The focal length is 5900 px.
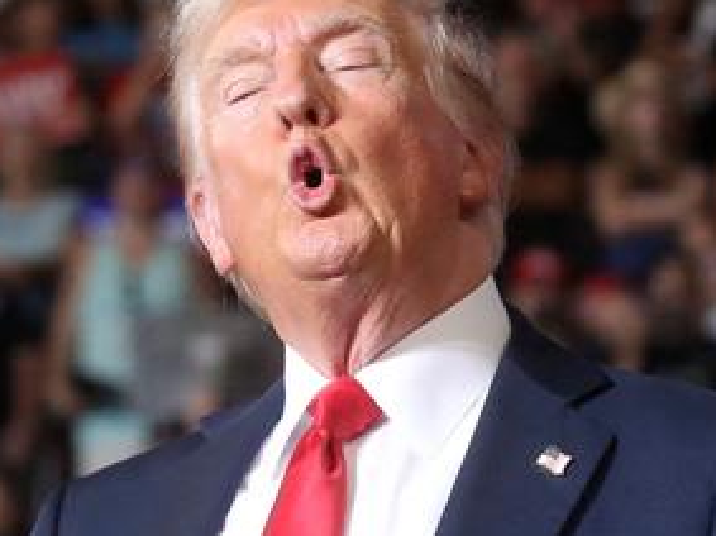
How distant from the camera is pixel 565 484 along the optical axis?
14.4 ft

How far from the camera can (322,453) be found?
4.59 metres

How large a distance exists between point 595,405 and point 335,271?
235mm

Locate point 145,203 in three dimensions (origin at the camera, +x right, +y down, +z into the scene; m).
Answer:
(-0.60, -0.18, 16.62)

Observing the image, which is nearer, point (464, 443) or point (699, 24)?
point (464, 443)

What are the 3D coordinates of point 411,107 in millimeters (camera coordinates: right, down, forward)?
(41, -125, 4604)

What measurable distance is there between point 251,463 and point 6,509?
10324mm

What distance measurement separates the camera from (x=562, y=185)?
17.6 meters

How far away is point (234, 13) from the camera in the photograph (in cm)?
473

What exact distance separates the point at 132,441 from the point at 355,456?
1152 cm

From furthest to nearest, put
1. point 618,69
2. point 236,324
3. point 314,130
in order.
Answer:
point 618,69, point 236,324, point 314,130

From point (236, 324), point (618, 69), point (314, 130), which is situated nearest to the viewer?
point (314, 130)

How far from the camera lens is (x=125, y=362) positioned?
1641cm

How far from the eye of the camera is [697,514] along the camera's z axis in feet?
14.1

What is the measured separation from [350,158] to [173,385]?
36.3 ft

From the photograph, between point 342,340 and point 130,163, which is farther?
point 130,163

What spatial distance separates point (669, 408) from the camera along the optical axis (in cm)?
450

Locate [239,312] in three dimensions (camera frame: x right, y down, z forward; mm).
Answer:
(-310, 116, 15413)

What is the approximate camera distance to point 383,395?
4615 mm

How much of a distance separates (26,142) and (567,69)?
2.08 meters

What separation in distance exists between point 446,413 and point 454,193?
7.0 inches

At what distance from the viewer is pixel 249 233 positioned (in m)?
4.60

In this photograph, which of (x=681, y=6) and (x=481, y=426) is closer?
(x=481, y=426)
